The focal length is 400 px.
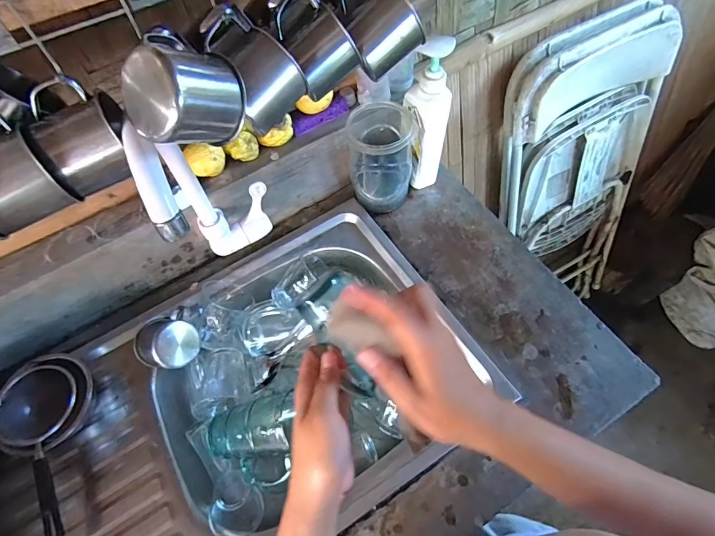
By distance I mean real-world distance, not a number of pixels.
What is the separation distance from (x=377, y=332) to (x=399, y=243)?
14.10 inches

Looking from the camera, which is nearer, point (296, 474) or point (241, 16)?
point (296, 474)

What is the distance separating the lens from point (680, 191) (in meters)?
1.33

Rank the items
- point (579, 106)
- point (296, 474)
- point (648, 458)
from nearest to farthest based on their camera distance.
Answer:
point (296, 474) → point (579, 106) → point (648, 458)

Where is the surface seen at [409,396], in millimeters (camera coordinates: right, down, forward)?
(40, 98, 307)

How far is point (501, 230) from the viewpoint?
0.66 meters

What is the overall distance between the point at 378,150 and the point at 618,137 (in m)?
0.73

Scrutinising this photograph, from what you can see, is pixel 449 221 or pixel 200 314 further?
pixel 449 221

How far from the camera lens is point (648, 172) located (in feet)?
4.20

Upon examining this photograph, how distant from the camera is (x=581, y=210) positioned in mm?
1063

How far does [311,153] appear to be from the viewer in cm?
62.8

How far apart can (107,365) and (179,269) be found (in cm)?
18.2

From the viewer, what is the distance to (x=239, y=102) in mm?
323

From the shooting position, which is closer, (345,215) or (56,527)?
(56,527)

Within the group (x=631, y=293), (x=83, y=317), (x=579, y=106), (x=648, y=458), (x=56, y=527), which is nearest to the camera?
(x=56, y=527)

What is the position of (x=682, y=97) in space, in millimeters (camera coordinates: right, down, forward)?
(970, -509, 1199)

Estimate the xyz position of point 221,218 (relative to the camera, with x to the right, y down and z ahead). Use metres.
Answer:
(-0.184, -0.068, 0.548)

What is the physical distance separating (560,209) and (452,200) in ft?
1.66

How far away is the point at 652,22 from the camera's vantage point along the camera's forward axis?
2.671 feet

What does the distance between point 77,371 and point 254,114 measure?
1.438 feet

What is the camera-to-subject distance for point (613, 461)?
31.8cm

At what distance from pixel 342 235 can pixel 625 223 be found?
1.12 m

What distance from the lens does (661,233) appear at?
1.33 meters
